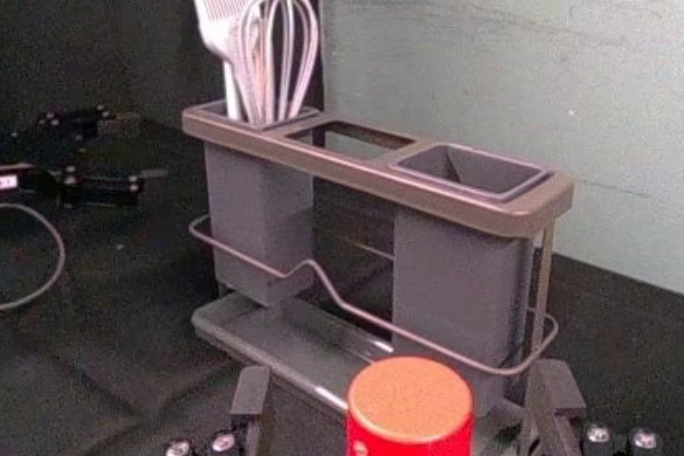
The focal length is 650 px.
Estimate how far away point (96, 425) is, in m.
0.376
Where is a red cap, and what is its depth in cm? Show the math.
Position in the image: (410, 417)
Opposite edges: (348, 434), (470, 437)
Apparent size = sqrt((470 - 348)^2 + (437 - 434)^2) = 122 px
Real size ≈ 2.7 cm
Distance from the camera = focal length * real size / apparent size = 650 * 2.7 / 122 = 14.4 cm
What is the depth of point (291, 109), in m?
0.391
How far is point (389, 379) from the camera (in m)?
0.154
